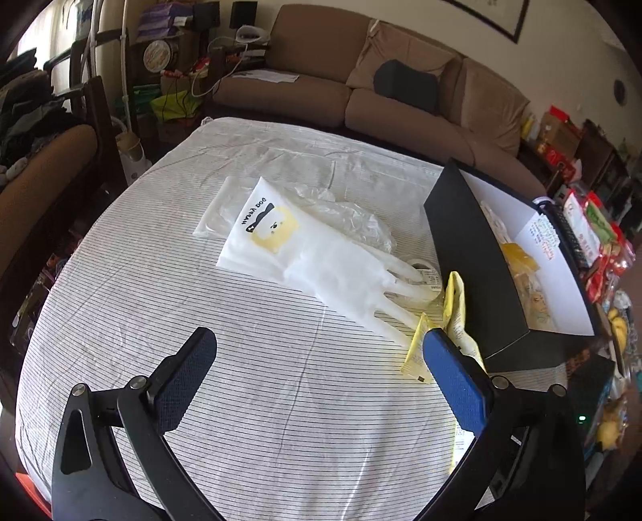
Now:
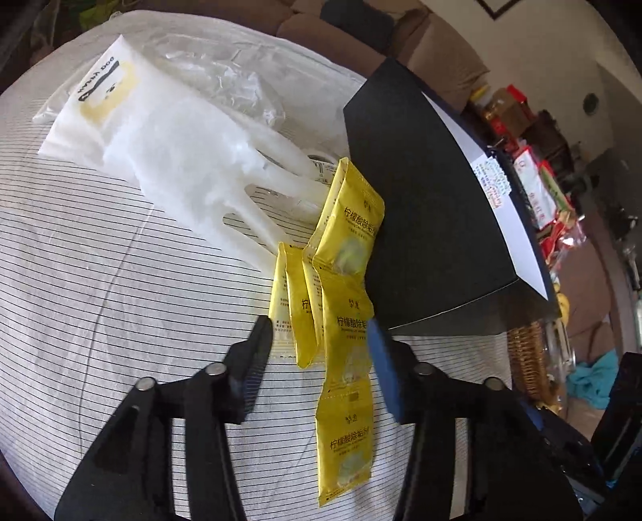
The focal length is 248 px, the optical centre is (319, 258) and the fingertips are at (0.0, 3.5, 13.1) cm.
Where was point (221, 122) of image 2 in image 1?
[365, 256]
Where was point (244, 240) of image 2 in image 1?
[386, 324]
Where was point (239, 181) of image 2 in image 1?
[381, 291]
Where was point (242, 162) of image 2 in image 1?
[382, 280]
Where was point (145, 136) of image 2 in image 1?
[318, 267]
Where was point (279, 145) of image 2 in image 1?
[400, 266]
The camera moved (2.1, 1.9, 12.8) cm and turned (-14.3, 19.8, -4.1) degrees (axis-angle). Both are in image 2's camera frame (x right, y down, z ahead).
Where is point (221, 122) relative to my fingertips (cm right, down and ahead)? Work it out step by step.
In image 1: (365, 256)
Lens distortion: too large to triangulate
Depth ≈ 13.1 cm
Right of the camera ≈ -6.2 cm
Down from the camera ≈ -8.6 cm
Offset = (right, down, depth) - fingertips = (-6.2, -8.6, 13.1) - (0.0, 3.5, 13.1) = (-6.2, -12.1, 0.0) cm
Would closing now pinch that exact spot? no
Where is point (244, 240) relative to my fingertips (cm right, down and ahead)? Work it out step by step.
In image 1: (386, 324)
Lens distortion: too large to triangulate
Depth ≈ 14.9 cm
Right of the camera = (x - centre x) · depth / focal length = (244 - 319) · 14.9 / 248 = -4.5 cm
Down from the camera = (y - centre y) · depth / focal length = (240 - 258) · 14.9 / 248 = -1.1 cm
Offset = (right, down, depth) - fingertips = (-4.5, -1.1, 14.9) - (0.0, 3.5, 13.1) = (-4.5, -4.6, 1.8) cm
Would closing now pinch that exact spot? no
